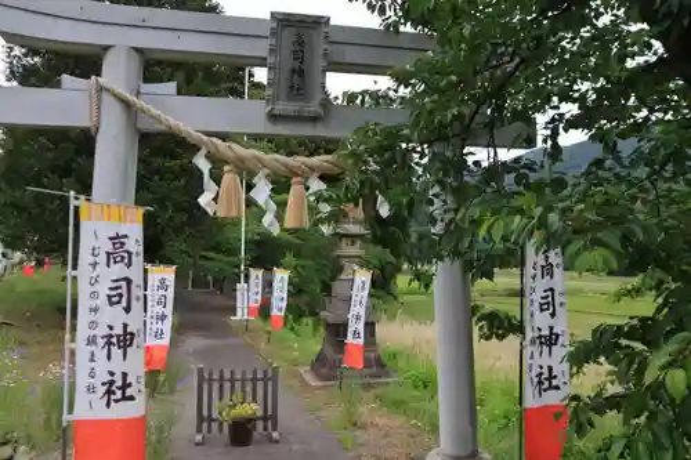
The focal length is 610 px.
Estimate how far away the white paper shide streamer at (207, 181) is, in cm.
334.0
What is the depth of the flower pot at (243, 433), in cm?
627.0
